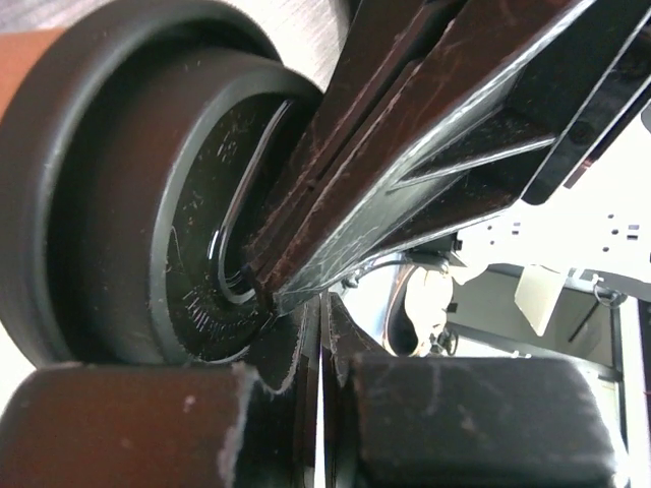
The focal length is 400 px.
the spot at (610, 334) compared to the spot at (565, 100), nearer:
The spot at (565, 100).
dist the spot at (610, 334) to the spot at (268, 116):
474.0 centimeters.
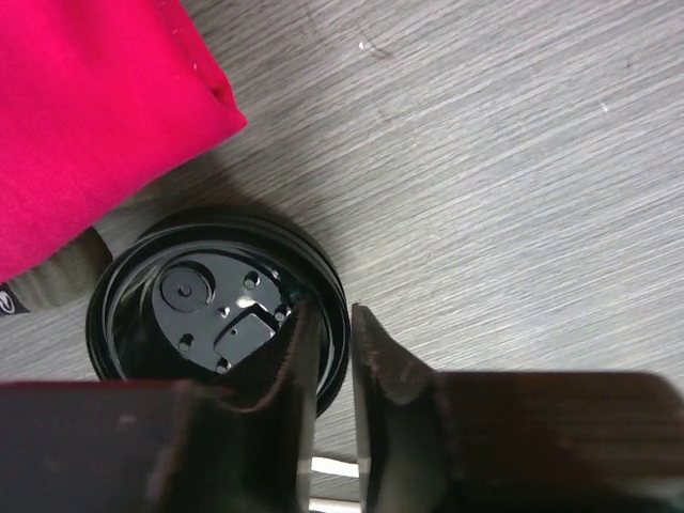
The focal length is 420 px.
the spot at (666, 24) compared to the spot at (91, 428), nearer:
The spot at (91, 428).
dist the spot at (231, 165) to the spot at (91, 428):
13.3 centimeters.
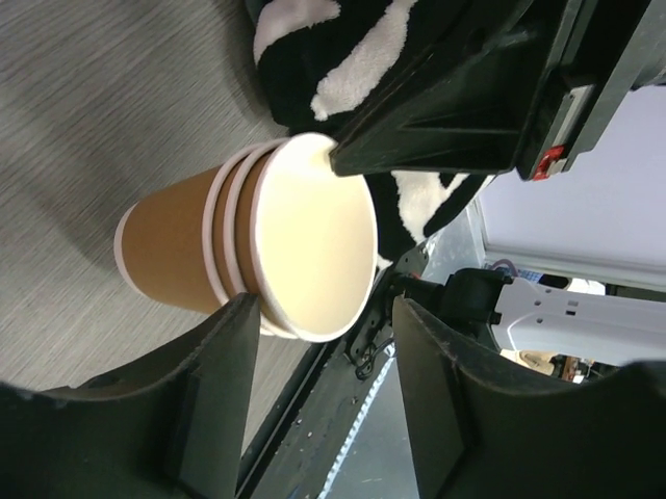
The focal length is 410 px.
the spot at (167, 80) compared to the spot at (356, 337), nearer:
The spot at (167, 80).
dist the spot at (356, 337) to the spot at (141, 288):
29.7 centimeters.
